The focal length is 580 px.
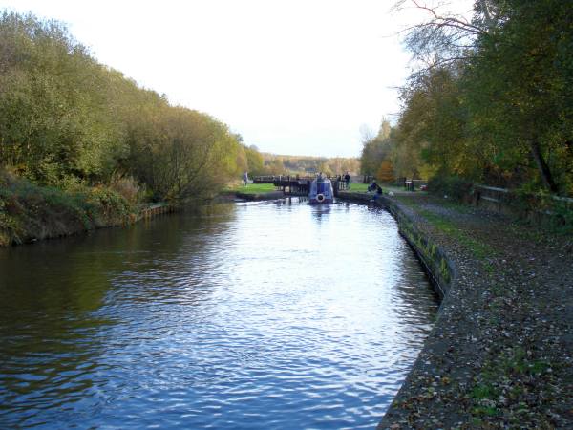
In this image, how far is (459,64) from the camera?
2672cm

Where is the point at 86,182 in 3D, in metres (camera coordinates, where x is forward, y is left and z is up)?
(29.95, 10.30, 1.70)

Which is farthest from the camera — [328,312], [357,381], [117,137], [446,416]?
[117,137]

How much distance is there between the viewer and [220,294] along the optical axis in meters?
14.2

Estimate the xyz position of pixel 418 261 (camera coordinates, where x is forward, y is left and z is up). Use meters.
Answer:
(19.56, -4.45, -1.56)

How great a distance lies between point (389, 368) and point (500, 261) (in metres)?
6.32

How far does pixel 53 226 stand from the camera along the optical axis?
2533 centimetres

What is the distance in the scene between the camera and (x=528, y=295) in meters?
10.3

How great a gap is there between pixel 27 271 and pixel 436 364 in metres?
14.1

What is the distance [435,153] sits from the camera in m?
37.1

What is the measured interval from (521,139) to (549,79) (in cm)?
358

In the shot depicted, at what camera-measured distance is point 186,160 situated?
41.8m

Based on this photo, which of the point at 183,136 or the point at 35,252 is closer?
the point at 35,252

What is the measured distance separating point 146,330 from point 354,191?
2047 inches

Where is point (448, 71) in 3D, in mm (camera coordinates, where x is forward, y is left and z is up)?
(32406, -9018, 8007)

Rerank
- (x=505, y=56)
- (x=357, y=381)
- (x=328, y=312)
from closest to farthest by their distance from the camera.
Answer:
(x=357, y=381), (x=328, y=312), (x=505, y=56)

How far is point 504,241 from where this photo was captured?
17672 mm

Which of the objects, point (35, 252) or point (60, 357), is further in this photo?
point (35, 252)

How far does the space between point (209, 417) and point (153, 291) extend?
768 centimetres

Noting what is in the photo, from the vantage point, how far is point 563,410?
550 cm

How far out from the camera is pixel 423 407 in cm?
568

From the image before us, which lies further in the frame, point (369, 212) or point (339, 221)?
point (369, 212)

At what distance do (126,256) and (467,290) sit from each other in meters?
13.1
